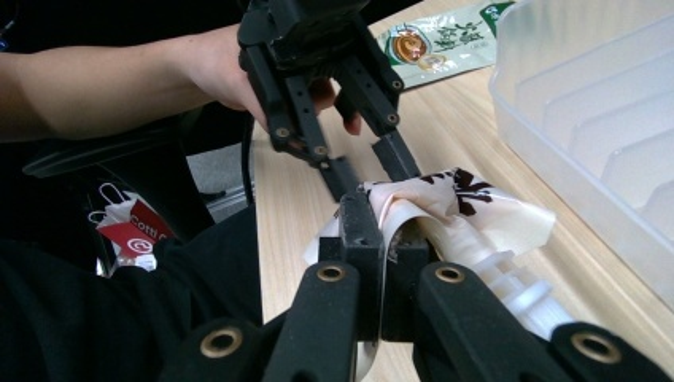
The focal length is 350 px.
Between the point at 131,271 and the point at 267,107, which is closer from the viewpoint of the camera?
the point at 267,107

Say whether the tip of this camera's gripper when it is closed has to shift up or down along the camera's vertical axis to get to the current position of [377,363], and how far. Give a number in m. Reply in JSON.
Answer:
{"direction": "down", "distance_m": 0.094}

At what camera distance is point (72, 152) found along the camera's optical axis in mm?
391

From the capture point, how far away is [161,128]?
1.225 ft

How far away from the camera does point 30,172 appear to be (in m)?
0.41

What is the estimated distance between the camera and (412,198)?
9.9cm

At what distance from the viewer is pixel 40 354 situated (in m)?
0.24

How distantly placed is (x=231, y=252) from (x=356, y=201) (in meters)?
0.27

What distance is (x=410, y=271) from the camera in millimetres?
78

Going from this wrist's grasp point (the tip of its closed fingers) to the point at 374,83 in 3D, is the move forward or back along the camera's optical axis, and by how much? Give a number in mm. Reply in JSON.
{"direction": "forward", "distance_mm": 97}

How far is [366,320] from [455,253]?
0.03m

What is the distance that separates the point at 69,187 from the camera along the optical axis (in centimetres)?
111.7

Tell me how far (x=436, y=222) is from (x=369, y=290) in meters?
0.03

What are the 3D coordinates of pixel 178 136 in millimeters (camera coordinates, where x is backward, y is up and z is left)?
(-382, 61, 175)

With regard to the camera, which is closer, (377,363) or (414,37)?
(377,363)

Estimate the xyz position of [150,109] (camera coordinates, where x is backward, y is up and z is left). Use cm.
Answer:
(-33.6, 8.0, 18.2)

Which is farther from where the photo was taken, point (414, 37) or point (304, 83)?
point (414, 37)

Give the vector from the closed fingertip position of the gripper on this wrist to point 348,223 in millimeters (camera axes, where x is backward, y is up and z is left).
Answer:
(25, -2, 6)

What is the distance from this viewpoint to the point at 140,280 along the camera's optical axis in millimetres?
345

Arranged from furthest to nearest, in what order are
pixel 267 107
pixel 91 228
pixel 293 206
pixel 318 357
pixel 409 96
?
pixel 91 228, pixel 409 96, pixel 293 206, pixel 267 107, pixel 318 357

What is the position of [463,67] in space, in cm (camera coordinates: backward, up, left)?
(-35.1, 12.5, -12.9)

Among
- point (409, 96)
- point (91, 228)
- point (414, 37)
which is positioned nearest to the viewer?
point (409, 96)

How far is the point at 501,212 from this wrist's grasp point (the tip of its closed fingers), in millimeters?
46

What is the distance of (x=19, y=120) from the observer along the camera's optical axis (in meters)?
0.34

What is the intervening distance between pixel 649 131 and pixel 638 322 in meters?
0.10

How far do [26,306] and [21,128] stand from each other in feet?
0.67

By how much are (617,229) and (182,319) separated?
1.049 feet
